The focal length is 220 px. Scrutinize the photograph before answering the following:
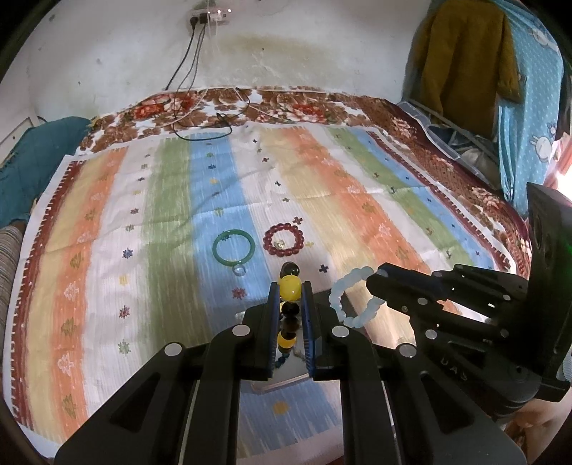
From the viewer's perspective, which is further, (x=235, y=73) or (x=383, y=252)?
(x=235, y=73)

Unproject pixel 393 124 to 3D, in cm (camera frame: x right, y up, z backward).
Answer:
(54.2, 58.1, -95.0)

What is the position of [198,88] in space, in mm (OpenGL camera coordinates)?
(-405, 654, -751)

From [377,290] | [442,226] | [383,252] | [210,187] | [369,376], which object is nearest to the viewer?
[369,376]

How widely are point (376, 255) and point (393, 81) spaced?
1240 mm

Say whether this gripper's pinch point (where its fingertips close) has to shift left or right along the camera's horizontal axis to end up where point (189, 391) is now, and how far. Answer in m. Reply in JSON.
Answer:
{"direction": "left", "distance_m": 0.034}

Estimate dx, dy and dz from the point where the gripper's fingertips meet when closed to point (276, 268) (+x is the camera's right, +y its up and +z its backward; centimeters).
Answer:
(-2.1, -1.7, -22.4)

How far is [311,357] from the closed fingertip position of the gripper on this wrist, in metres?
0.064

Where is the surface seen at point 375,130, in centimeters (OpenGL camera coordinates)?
(40.3, 49.7, -89.4)

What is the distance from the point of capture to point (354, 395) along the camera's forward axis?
0.046 metres

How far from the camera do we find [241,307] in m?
0.300

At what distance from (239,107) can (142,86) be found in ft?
1.560

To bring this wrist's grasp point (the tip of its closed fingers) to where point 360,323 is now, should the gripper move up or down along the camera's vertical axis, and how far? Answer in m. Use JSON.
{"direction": "down", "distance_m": 0.048}

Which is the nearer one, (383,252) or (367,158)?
(383,252)

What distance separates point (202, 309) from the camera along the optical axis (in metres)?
0.283

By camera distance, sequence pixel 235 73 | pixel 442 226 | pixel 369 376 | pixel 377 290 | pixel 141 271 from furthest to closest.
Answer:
pixel 235 73 → pixel 442 226 → pixel 141 271 → pixel 377 290 → pixel 369 376

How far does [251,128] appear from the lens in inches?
26.68

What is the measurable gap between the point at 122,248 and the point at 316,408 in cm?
40.2

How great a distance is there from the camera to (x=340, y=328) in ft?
0.256

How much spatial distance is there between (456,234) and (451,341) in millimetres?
574

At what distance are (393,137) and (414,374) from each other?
1.112 meters

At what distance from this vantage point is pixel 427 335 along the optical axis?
0.088 m

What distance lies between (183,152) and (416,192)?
2.330 feet

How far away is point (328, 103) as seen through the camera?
2.961ft

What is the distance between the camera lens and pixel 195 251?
1.139 feet

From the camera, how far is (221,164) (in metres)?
0.523

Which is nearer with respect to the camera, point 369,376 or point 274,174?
point 369,376
